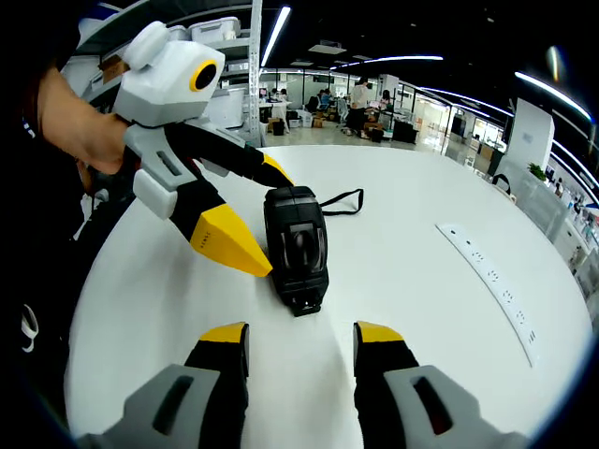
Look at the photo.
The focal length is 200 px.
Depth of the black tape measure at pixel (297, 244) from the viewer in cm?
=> Roughly 13.8 centimetres.
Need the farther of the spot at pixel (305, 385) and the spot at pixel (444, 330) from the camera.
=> The spot at pixel (444, 330).
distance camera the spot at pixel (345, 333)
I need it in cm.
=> Roughly 14.9 centimetres.
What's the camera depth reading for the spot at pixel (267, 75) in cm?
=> Roughly 453.2 centimetres.
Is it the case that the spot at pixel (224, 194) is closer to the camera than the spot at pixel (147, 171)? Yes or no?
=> No.
